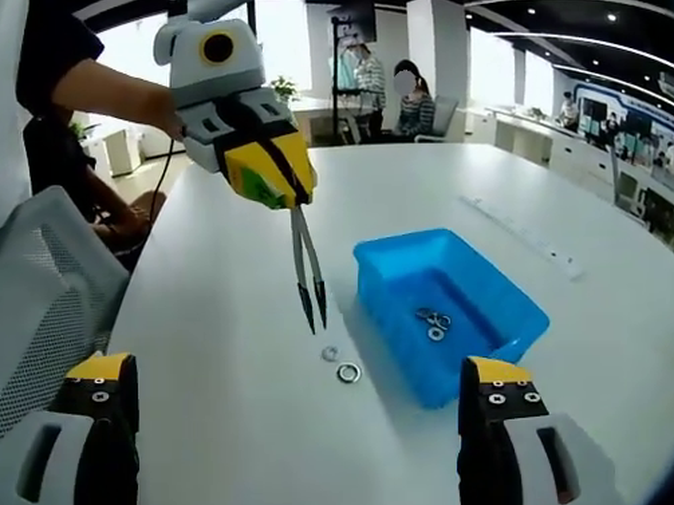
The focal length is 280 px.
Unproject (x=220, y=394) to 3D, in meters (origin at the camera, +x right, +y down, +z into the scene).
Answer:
(-0.086, 0.112, 0.187)

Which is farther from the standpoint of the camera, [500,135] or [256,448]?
[500,135]

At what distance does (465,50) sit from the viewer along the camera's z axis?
3276 mm

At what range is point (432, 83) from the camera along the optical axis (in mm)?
3492

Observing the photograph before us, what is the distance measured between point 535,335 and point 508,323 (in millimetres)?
52

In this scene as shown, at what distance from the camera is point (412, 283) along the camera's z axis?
30.5cm

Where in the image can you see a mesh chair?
[7, 295]

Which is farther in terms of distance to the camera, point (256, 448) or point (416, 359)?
point (416, 359)

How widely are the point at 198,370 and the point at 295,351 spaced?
0.276 feet

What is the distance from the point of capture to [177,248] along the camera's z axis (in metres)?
0.35

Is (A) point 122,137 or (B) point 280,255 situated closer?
(B) point 280,255

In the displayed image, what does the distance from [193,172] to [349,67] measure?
1.59 metres

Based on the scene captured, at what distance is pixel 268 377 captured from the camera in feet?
0.68

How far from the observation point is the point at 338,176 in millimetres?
605

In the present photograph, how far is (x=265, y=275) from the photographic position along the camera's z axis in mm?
316

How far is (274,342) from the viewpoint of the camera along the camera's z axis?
236 millimetres

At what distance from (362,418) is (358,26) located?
2.10 meters

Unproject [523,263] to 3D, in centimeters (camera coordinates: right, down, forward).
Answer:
(26.3, 1.9, 33.6)
